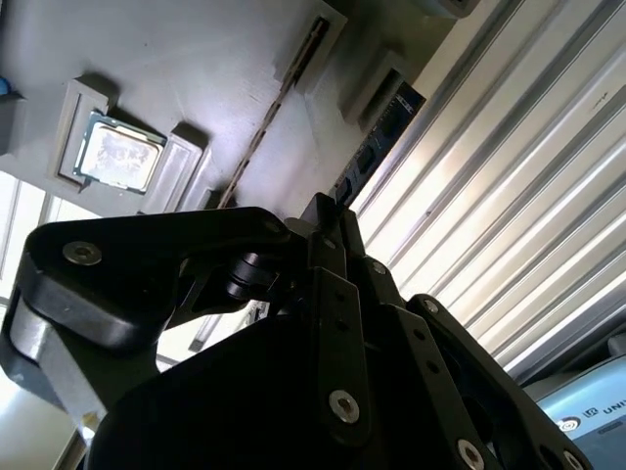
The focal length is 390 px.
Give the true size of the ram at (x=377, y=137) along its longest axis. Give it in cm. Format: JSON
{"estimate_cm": 4.9}
